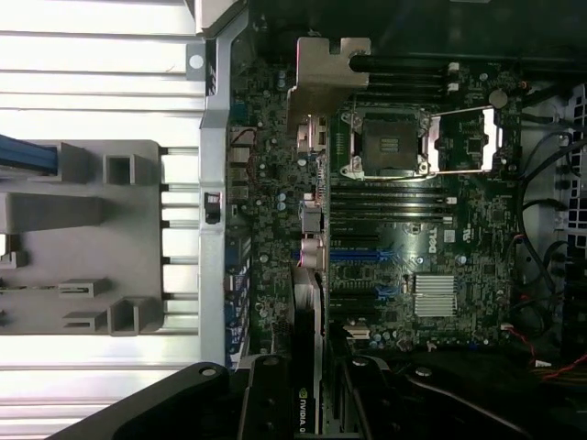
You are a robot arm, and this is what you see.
Give the depth of pixel x=108, y=114 relative to the camera. Give it in metres. A rough figure will do. Use a full sentence. -> The camera's distance to pixel x=108, y=114 comes out to 0.39 m.
I'd like the distance from the camera to pixel x=335, y=61. Give it in metres. A rough figure will do. Use a full sentence. -> The distance from the camera to pixel x=335, y=61 is 0.12 m.
Find the distance between pixel x=108, y=114 and pixel x=335, y=61. Give it in metres. A rough figure will do. Use a full sentence. -> The distance separating pixel x=108, y=114 and pixel x=335, y=61 is roughly 0.35 m.
